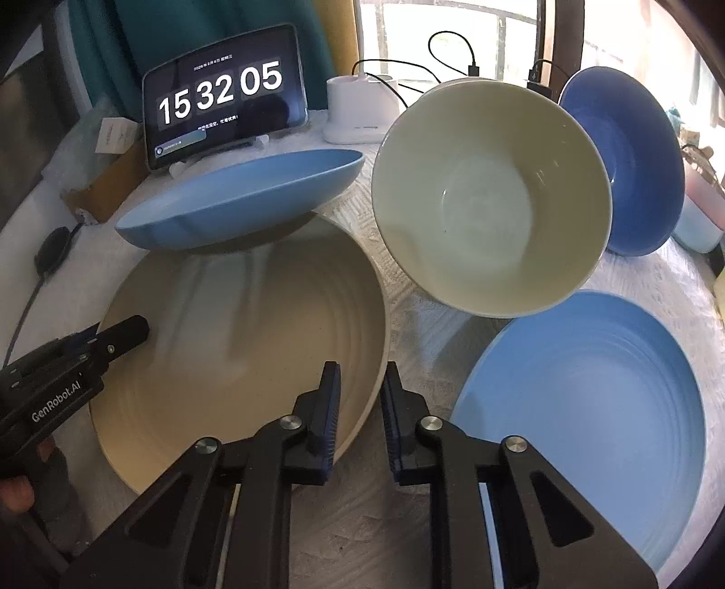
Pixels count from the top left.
The large cream plate at x=245, y=345 or the tablet clock at x=221, y=95, which one's closer?
The large cream plate
The point at x=203, y=109 — depth, in centimetres? Roughly is fine.
28cm
What's the camera's distance to the point at x=518, y=262, in centimetres? Roughly is fine.
14cm
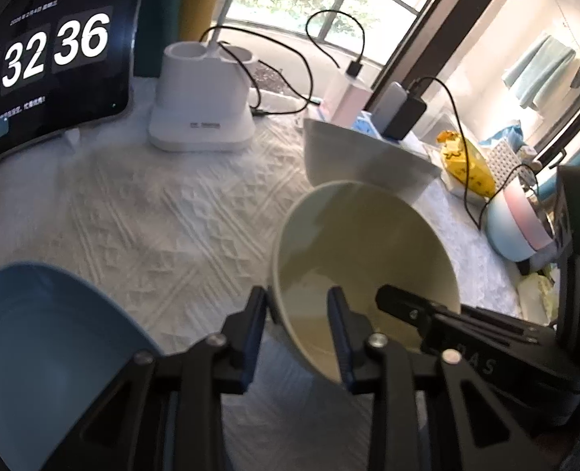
The white charging stand at x=201, y=102 — depth, in centimetres? Roughly is fine.
19cm
What's the camera's distance to the pale yellow bowl at x=360, y=264, in centimetres? Roughly is fine.
17cm
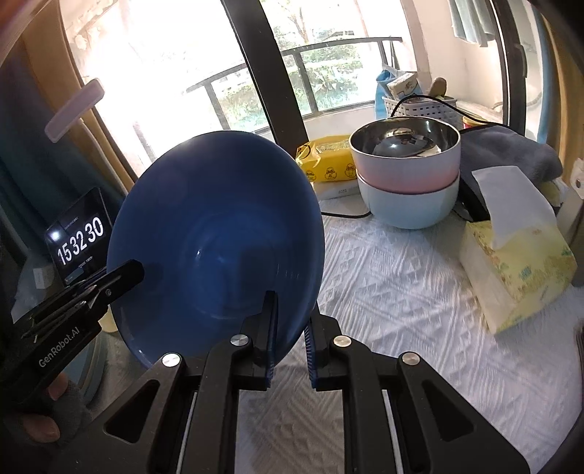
The point at x=357, y=352 — depth, in centimetres? Roughly is fine.
7cm
What's the camera's distance to the point at x=246, y=354, in centimetres? Roughly is fine.
7cm
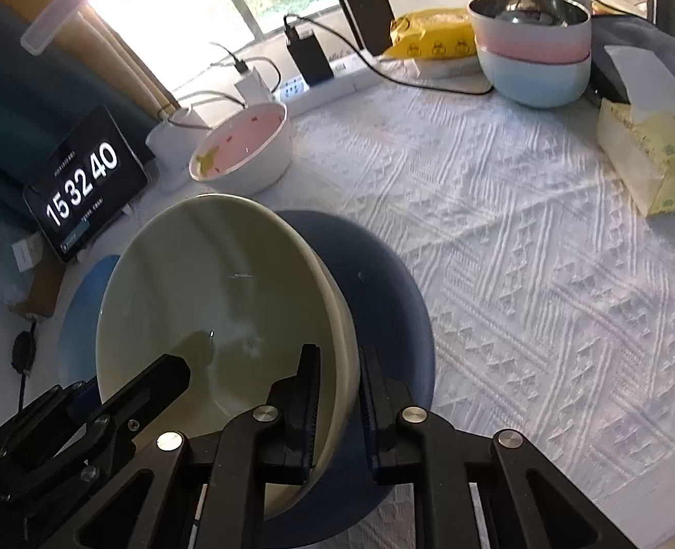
The point at x=416, y=475 — depth, in centimetres? Roughly is fine.
7cm
What's the camera's distance to the point at x=572, y=128, in centimetres? Roughly is fine.
21cm
